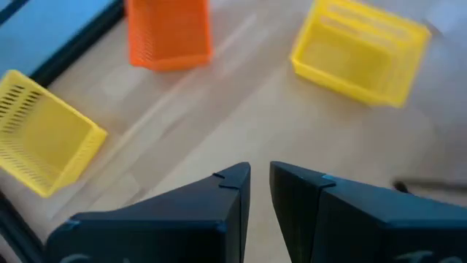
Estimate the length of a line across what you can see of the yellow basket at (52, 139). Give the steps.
Physical size ≈ 12.1 cm
Edge pixels: (9, 172), (60, 100)
Apparent size = √((60 − 9)² + (172 − 100)²) = 88 px
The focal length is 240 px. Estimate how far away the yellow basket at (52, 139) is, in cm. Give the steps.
Depth = focal length × physical size / apparent size = 240 × 12.1 / 88 = 33.0 cm
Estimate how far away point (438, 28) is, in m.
0.365
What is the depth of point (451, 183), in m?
0.336
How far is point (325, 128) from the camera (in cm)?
35.2
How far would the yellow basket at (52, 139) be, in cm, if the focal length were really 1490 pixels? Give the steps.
Depth = focal length × physical size / apparent size = 1490 × 12.1 / 88 = 204.9 cm
